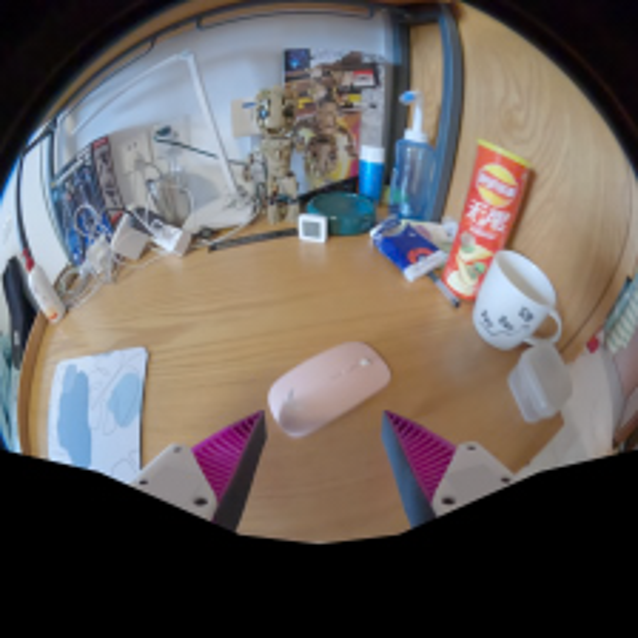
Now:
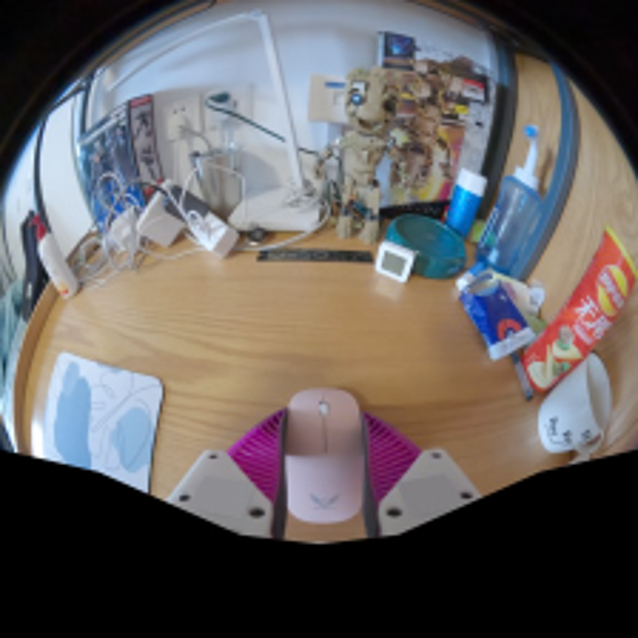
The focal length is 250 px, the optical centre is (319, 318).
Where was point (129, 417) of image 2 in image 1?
[122, 382]
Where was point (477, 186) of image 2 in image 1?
[377, 156]
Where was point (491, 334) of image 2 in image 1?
[402, 261]
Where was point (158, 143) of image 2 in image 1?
[117, 177]
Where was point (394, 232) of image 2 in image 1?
[311, 208]
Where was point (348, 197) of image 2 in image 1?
[271, 190]
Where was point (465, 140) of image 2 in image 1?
[363, 122]
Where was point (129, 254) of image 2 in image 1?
[106, 272]
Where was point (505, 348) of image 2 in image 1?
[418, 270]
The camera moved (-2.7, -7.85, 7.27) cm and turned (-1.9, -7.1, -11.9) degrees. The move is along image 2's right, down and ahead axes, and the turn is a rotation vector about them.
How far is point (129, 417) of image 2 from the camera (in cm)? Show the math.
Same point in image 1: (122, 382)
Lens distortion: too large to triangulate
Estimated depth ≈ 18.2 cm
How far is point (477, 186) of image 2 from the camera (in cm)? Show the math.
Same point in image 1: (377, 156)
Lens distortion: too large to triangulate
Estimated depth ≈ 28.2 cm
